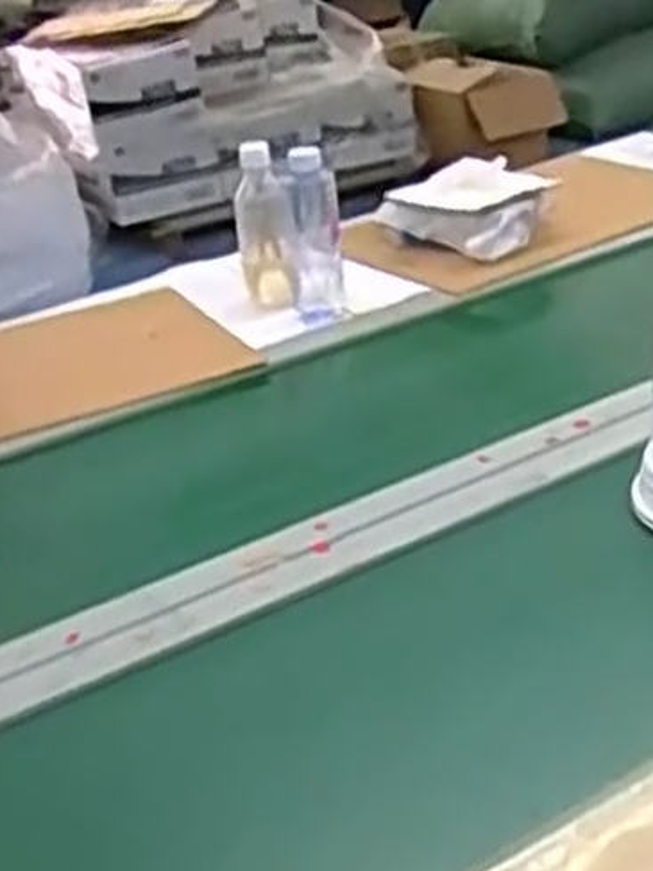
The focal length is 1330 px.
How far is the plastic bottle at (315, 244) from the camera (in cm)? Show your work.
Edges: (307, 144), (321, 323)
Physical span ~ 19.3 cm
Span in pixels = sqrt((321 - 307)**2 + (323 - 144)**2) = 180 px
Distance = focal length * physical span / span in pixels = 1330 * 19.3 / 180 = 142.6 cm
